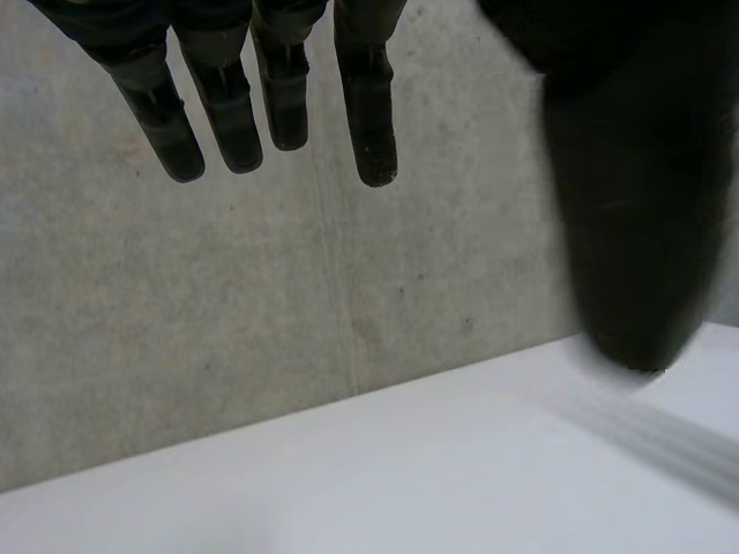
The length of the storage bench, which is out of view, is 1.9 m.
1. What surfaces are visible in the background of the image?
A mottled grey, concrete-like surface and a smooth white surface are visible.
2. What distance is the surface at (68, 176) from the camera at in millimetres? Digits only.
559
3. How far from the camera would you say the point seen at (290, 301) is in millimetres? Digits only.
670
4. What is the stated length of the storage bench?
1.9 m
5. What's the depth to the surface at (289, 296) in millimetres? Digits only.
669
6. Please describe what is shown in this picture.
The picture shows the black fingers of a robotic hand at the top, with a blurred dark shape at the right, in front of a mottled grey surface and a smooth white surface.
7. quick q: the surface at (363, 341) farther from cam than the surface at (162, 332)? Write 1 for yes and 0 for no.
1
